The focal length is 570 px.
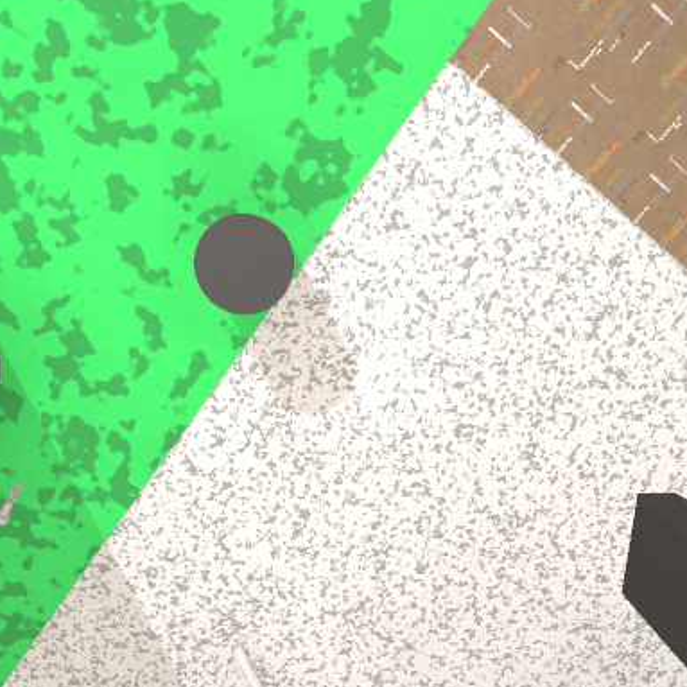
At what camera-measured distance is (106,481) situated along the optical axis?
21.4cm

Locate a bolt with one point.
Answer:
(4,512)

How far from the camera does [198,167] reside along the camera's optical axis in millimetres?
196

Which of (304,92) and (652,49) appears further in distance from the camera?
(652,49)

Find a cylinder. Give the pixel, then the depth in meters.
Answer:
(244, 264), 0.179 meters

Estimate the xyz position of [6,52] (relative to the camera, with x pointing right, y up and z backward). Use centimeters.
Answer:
(-11.1, 9.6, -18.4)

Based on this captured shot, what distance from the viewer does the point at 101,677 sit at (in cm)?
23.1

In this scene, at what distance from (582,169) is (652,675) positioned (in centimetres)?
89.9

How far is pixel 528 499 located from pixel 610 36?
97.5 centimetres

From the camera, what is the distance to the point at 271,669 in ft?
0.776

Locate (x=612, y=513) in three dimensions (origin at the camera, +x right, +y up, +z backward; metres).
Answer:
(0.107, -0.068, -0.234)

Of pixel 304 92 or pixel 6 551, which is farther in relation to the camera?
pixel 6 551

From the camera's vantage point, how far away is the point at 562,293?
21.6 centimetres

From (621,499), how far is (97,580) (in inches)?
8.41

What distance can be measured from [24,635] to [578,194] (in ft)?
0.908

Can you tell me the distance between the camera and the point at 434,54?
0.196m

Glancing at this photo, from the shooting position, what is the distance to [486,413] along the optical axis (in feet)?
0.729

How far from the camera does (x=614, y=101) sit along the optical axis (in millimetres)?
980
